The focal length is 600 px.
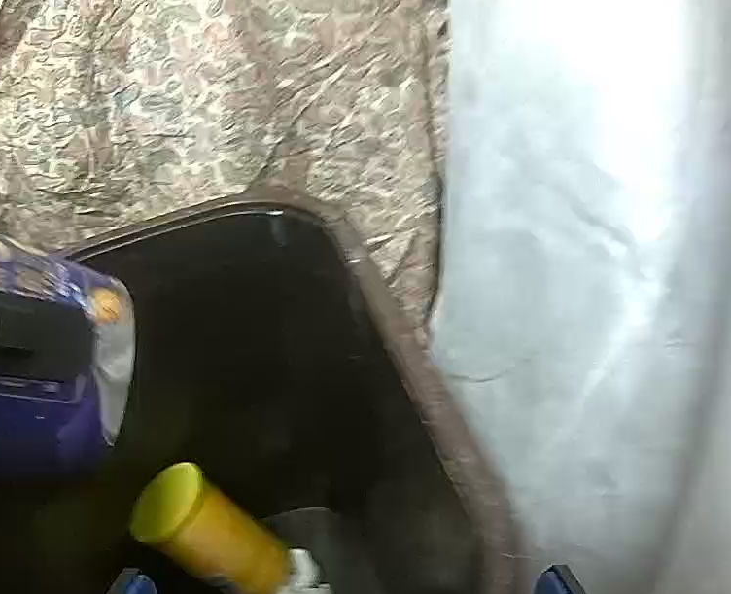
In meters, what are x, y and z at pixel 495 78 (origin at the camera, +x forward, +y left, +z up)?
(0.300, -0.068, 0.119)

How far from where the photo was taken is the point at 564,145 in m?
0.262

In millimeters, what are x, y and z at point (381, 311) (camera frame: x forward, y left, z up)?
(255, -7, -6)

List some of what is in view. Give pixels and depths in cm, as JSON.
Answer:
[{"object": "yellow bottle", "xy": [214, 534], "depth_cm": 38.7}]

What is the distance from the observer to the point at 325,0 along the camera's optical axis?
589 millimetres

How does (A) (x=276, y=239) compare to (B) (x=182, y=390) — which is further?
(B) (x=182, y=390)

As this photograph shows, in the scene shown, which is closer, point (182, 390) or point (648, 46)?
point (648, 46)

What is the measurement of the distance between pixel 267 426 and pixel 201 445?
53 millimetres

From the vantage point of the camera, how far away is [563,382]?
0.293 metres

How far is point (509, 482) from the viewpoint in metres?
0.347

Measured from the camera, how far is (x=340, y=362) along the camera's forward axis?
34.9cm

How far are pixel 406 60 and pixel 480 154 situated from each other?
367mm

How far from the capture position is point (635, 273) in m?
0.239

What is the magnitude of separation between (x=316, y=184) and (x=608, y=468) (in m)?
0.525

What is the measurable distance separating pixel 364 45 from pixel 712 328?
53.3 centimetres

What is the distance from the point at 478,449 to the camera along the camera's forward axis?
197mm

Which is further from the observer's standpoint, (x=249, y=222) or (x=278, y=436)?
(x=278, y=436)

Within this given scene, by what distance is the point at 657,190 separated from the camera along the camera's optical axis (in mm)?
220
